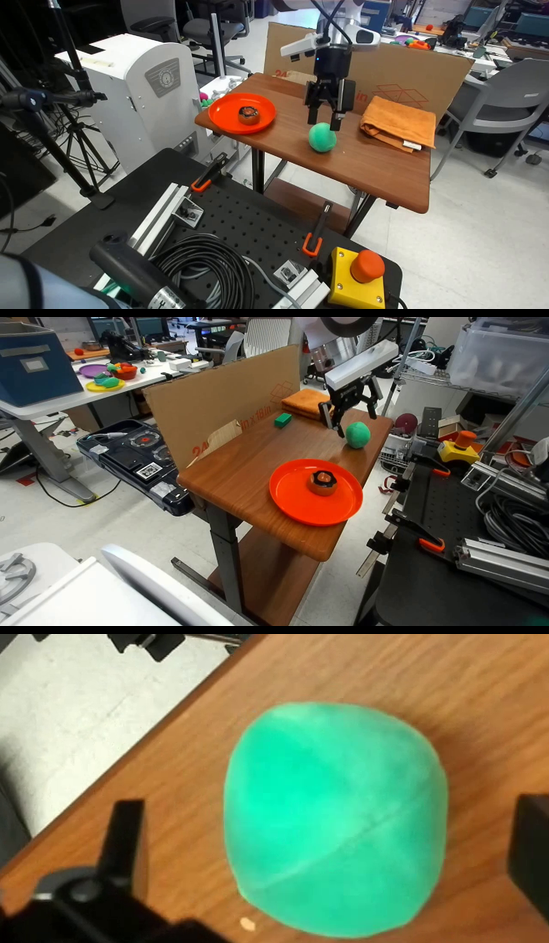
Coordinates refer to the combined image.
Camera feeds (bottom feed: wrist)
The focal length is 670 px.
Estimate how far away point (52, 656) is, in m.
1.060
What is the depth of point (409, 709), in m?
0.204
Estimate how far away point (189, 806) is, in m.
0.240
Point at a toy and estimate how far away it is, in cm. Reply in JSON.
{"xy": [335, 823], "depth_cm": 16.8}
